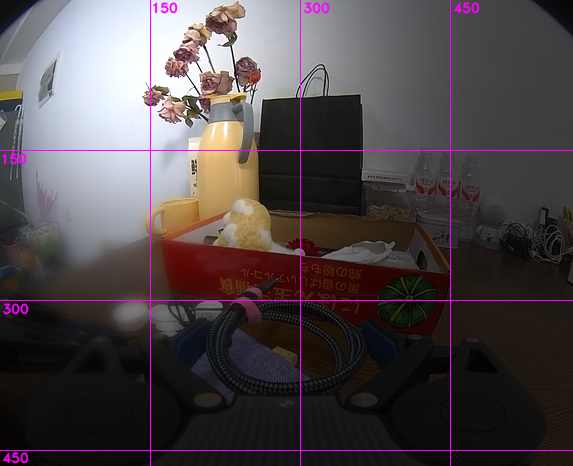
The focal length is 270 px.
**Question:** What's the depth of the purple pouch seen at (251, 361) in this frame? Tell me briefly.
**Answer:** Close to 18.8 centimeters.

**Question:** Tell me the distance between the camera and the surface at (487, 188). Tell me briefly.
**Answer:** Around 55.4 centimeters.

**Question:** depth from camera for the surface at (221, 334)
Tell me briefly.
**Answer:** 12.3 centimeters.

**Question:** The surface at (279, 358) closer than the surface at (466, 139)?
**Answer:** yes

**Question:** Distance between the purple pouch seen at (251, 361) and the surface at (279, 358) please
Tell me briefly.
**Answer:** That's roughly 2.1 centimeters.

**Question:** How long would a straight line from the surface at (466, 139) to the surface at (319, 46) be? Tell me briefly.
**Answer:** 48.0 centimeters or so.

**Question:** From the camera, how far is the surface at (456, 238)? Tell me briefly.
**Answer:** Its depth is about 51.6 centimeters.

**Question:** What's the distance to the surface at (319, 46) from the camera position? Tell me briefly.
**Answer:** 57.4 centimeters from the camera.

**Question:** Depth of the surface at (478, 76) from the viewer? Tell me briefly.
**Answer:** 45.0 centimeters from the camera.

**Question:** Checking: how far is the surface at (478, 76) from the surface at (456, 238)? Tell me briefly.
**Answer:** Approximately 47.7 centimeters.

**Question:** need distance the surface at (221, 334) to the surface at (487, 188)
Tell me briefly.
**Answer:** approx 75.6 centimeters

